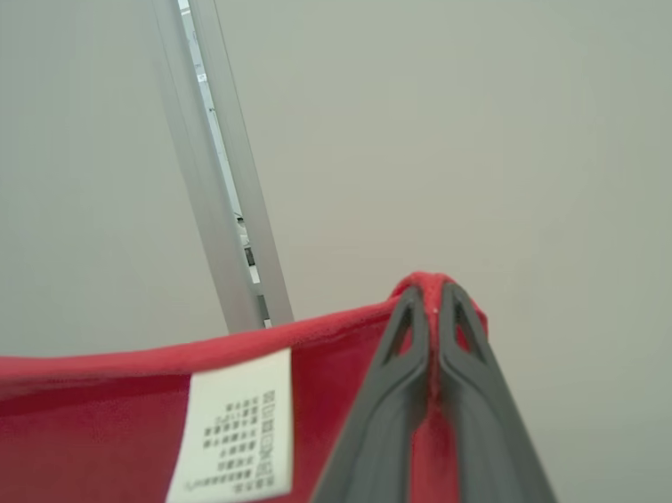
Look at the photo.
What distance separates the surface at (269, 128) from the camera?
554 mm

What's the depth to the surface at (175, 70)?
583 mm

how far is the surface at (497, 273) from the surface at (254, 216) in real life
303 mm

